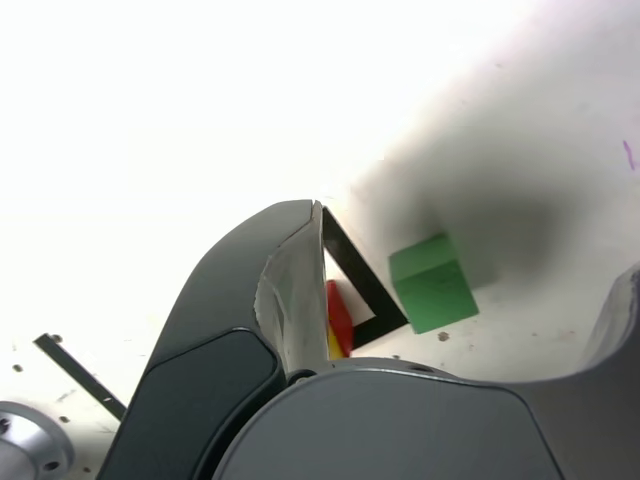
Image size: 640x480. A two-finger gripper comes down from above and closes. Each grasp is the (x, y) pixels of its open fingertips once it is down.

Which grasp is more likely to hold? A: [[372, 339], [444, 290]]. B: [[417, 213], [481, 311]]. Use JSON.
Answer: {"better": "B", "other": "finger_hits_object"}

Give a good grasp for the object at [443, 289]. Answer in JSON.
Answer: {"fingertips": [[384, 290], [476, 257]]}

